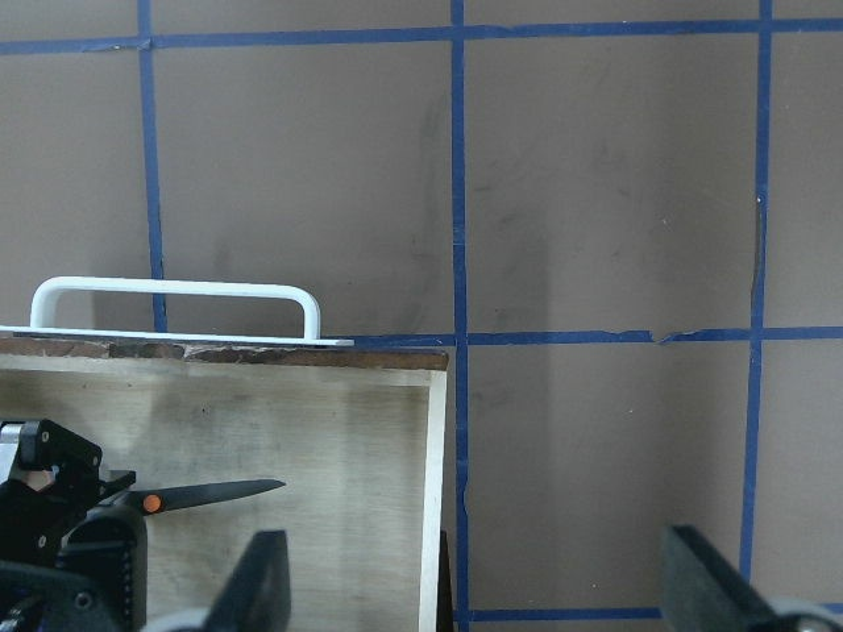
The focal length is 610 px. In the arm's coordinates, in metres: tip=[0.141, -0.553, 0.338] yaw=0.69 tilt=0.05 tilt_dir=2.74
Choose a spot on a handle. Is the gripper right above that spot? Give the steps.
Handle: pixel (42, 316)
Going straight down, the gripper lands at: (449, 366)
Gap right in the image ≈ -0.233 m
Gap up in the image ≈ 0.052 m
Image right, in the arm's axes = (cos(yaw), sin(yaw)) = (cos(0.69), sin(0.69)) = (0.771, 0.637)
Image up, in the arm's axes = (-sin(yaw), cos(yaw)) = (-0.637, 0.771)
Move = gap right * image right + gap up * image up = -0.233 * (0.771, 0.637) + 0.052 * (-0.637, 0.771) = (-0.213, -0.108) m
Target = tip + move = (0.141, -0.553) + (-0.213, -0.108) = (-0.072, -0.661) m
Distance to move = sqrt((-0.213)^2 + (-0.108)^2) = 0.239 m
Lined up (within 0.02 m)? 0.239 >= 0.02, so no
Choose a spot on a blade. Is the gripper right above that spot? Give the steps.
Blade: pixel (150, 500)
Going straight down, the gripper lands at: (449, 366)
Gap right in the image ≈ -0.180 m
Gap up in the image ≈ -0.058 m
Image right, in the arm's axes = (cos(yaw), sin(yaw)) = (cos(0.69), sin(0.69)) = (0.771, 0.637)
Image up, in the arm's axes = (-sin(yaw), cos(yaw)) = (-0.637, 0.771)
Move = gap right * image right + gap up * image up = -0.180 * (0.771, 0.637) + (-0.058) * (-0.637, 0.771) = (-0.102, -0.159) m
Target = tip + move = (0.141, -0.553) + (-0.102, -0.159) = (0.039, -0.712) m
Distance to move = sqrt((-0.102)^2 + (-0.159)^2) = 0.189 m
Lined up (within 0.02 m)? 0.189 >= 0.02, so no
